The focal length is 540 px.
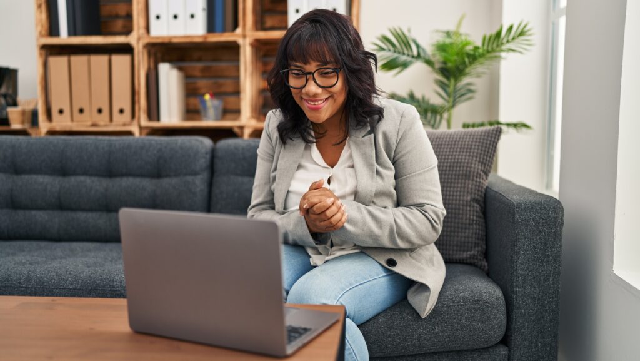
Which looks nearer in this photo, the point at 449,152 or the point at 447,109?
the point at 449,152

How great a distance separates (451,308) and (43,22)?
8.39 ft

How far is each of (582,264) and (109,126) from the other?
2.32m

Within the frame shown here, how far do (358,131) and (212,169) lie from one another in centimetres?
81

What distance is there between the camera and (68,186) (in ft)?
6.52

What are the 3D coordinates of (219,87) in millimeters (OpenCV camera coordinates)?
(-570, -526, 3080)

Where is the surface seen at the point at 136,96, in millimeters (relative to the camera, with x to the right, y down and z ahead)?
(-943, -431, 2787)

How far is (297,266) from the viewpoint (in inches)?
53.2

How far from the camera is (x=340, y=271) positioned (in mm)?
1223

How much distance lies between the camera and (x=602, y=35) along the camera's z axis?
1.34 m

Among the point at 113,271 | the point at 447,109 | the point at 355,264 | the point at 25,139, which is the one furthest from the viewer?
the point at 447,109

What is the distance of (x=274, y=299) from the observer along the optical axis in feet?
2.20

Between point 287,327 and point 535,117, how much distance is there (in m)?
2.10

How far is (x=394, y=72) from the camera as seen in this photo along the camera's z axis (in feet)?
9.50

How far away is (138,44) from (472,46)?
1687 millimetres

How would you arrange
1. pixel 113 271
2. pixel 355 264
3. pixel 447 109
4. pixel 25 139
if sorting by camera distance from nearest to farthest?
pixel 355 264
pixel 113 271
pixel 25 139
pixel 447 109

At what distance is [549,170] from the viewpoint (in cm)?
246

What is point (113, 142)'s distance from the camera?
6.57ft

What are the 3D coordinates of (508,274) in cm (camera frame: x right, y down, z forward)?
(47, 24, 135)

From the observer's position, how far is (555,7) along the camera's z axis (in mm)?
2414

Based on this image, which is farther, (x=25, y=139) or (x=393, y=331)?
(x=25, y=139)

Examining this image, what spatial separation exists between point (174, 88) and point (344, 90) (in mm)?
1728
